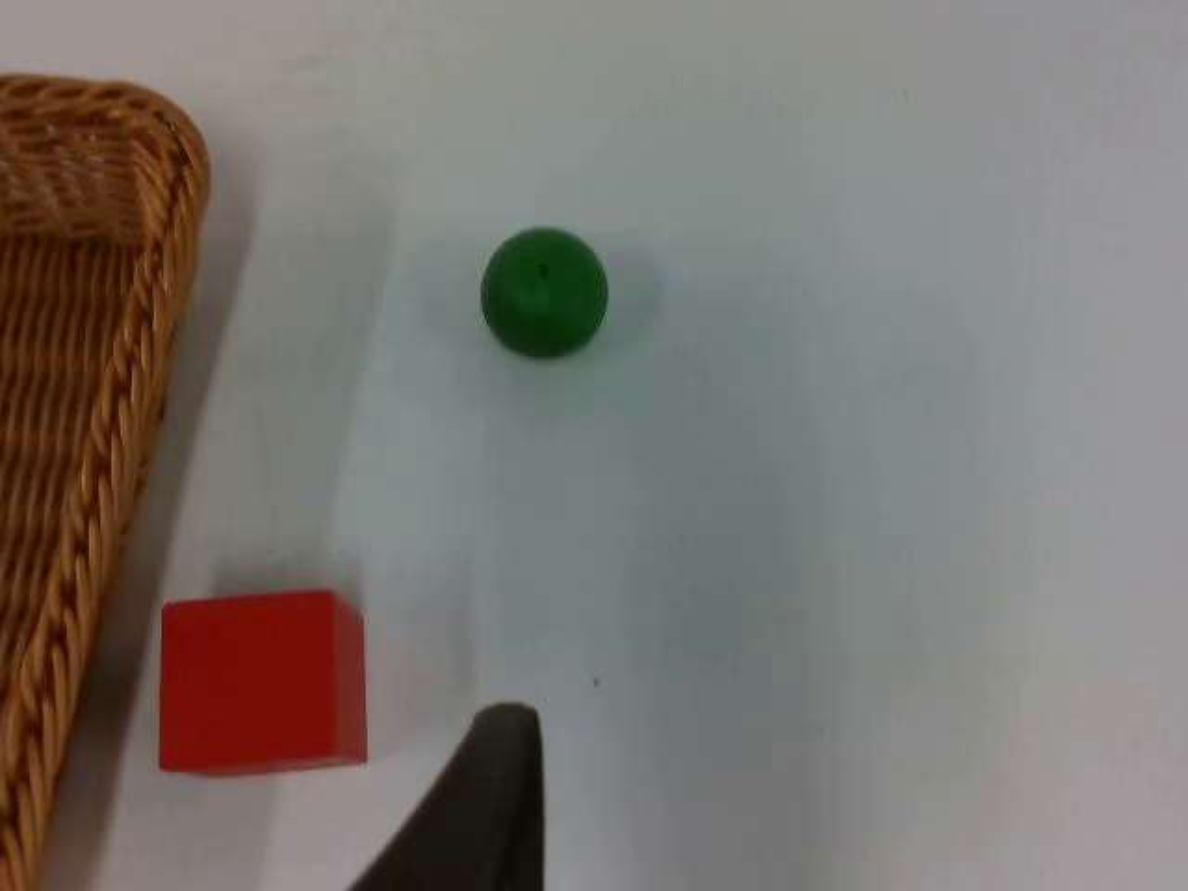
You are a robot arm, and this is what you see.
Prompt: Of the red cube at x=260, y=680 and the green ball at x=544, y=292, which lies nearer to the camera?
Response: Going with the red cube.

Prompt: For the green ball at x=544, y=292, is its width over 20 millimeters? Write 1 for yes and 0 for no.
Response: 1

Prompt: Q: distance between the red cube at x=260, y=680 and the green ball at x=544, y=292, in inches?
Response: Just about 6.1 inches.

